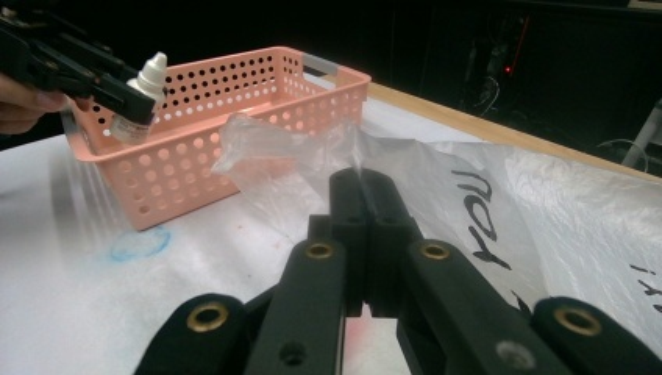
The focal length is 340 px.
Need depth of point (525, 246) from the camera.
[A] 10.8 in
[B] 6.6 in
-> A
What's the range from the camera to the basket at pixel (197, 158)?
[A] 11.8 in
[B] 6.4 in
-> A
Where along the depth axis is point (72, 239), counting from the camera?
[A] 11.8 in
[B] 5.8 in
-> A
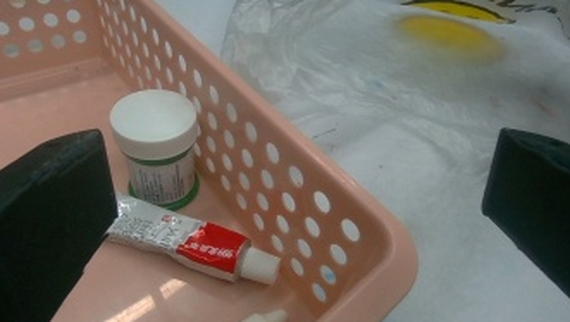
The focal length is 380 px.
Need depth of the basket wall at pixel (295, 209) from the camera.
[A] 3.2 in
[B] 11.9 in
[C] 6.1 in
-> C
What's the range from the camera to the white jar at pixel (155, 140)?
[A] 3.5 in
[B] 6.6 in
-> B
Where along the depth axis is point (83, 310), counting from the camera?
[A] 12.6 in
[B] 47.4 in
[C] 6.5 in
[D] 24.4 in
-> C
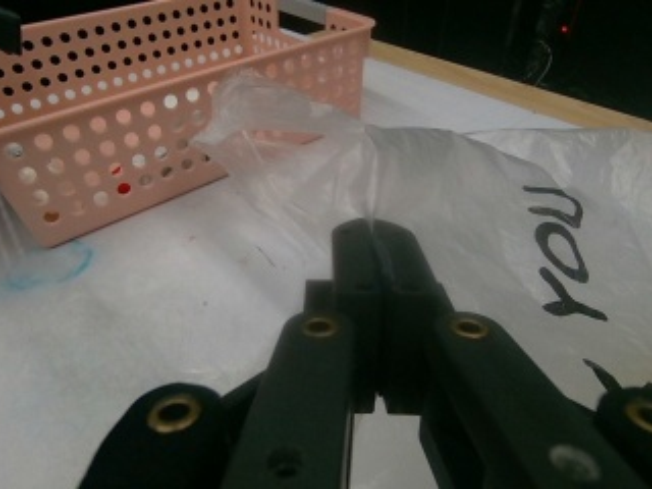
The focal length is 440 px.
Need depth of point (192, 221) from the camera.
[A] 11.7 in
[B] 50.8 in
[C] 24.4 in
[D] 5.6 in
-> A
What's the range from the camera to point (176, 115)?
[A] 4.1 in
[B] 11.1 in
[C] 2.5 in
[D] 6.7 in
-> B
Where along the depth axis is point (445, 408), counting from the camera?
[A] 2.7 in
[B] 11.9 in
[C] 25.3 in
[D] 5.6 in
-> A
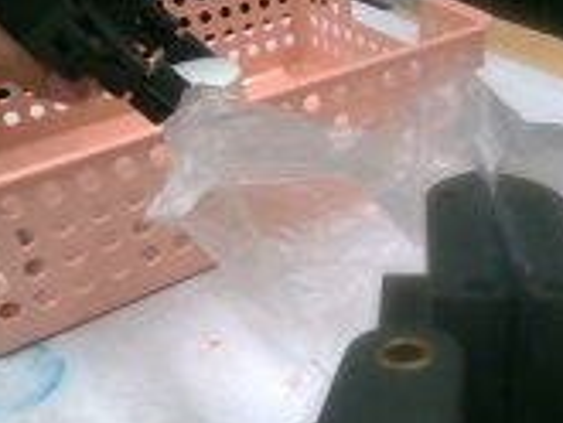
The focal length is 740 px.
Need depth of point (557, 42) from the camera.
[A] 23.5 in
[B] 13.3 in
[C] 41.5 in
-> A
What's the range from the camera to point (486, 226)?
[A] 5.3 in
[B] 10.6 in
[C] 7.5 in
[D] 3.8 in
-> D
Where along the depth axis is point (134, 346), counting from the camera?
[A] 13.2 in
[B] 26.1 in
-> A
